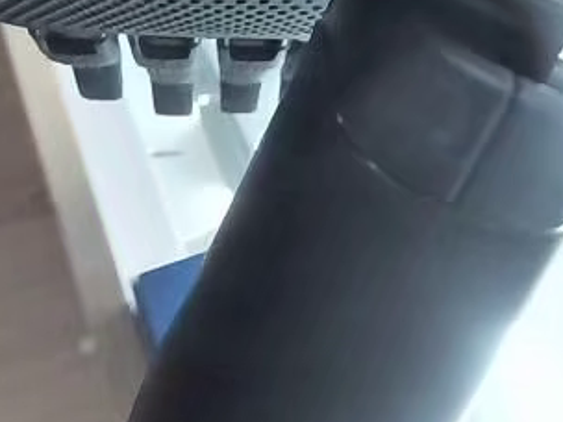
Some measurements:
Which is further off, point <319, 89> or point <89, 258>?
It would be point <89, 258>.
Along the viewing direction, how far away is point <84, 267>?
I'd say 202 millimetres.
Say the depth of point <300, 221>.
52 millimetres or so.
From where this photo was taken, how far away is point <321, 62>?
It's about 51 millimetres away.
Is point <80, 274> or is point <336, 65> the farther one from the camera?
Looks like point <80, 274>.
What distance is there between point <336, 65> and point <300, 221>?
Best guess: 15 millimetres.
